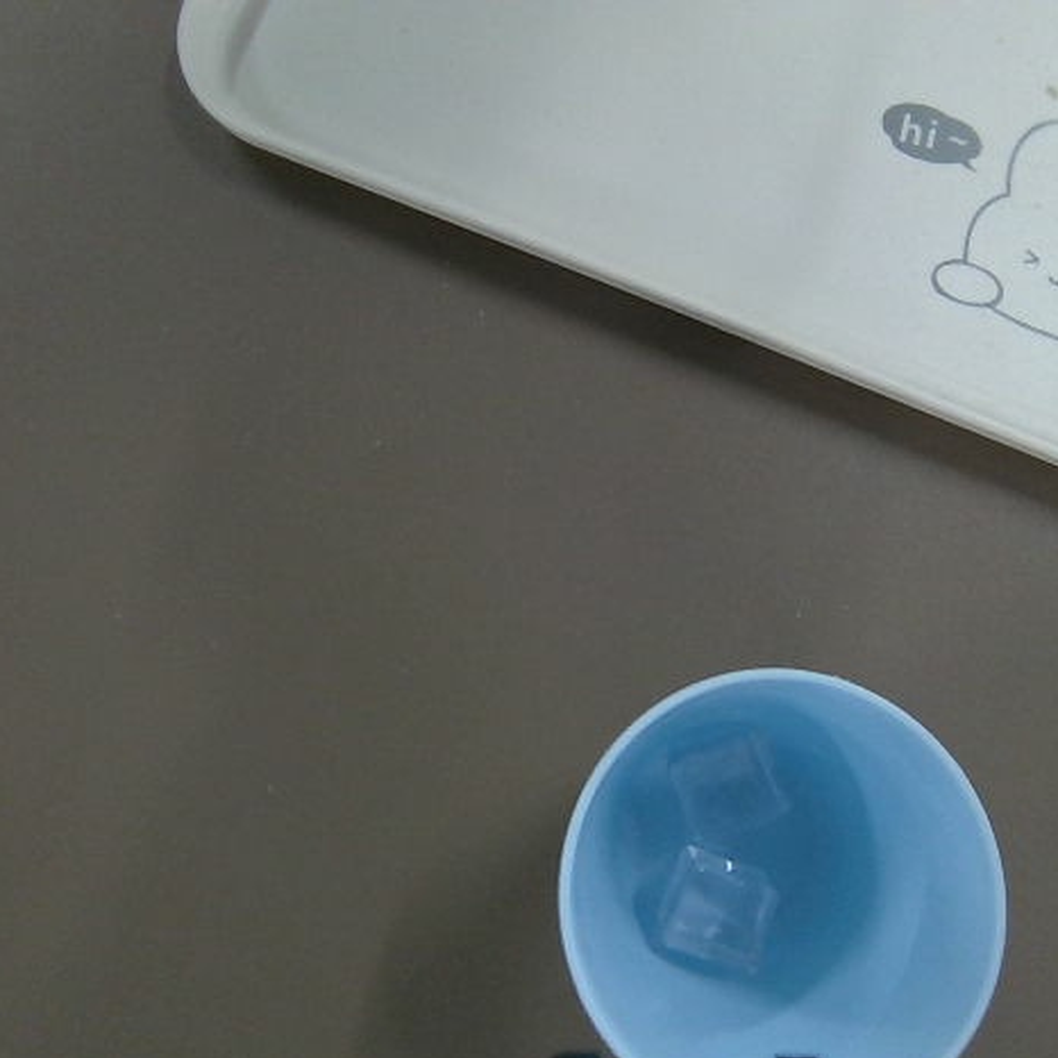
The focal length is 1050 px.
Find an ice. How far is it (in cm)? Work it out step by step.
Location: (718, 902)
Edges: (700, 962), (737, 861)
Size in pixels = √((737 − 700)² + (962 − 861)²) = 108 px
Real size ≈ 2.5 cm
Depth = focal length × real size ÷ size in pixels = 1050 × 2.5 ÷ 108 = 24.3 cm
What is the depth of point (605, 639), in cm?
27.0
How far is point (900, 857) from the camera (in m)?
0.214
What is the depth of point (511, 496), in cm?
27.7
